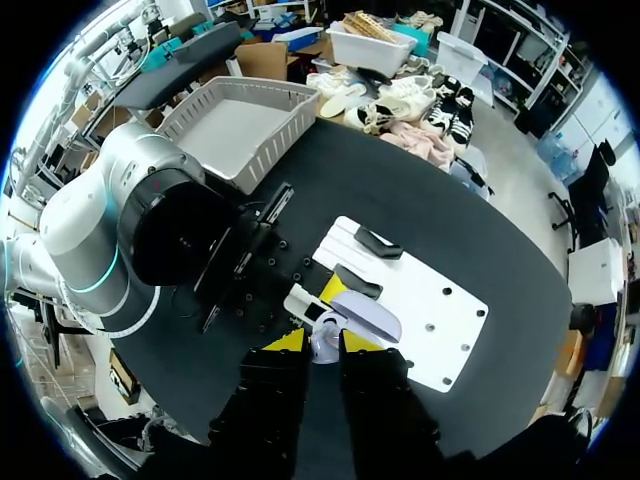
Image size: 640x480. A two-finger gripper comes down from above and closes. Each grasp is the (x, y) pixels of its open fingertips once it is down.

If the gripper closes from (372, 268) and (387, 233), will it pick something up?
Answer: Yes

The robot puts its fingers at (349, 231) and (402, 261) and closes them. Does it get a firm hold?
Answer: Yes

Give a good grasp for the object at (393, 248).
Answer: [[368, 260], [382, 236]]

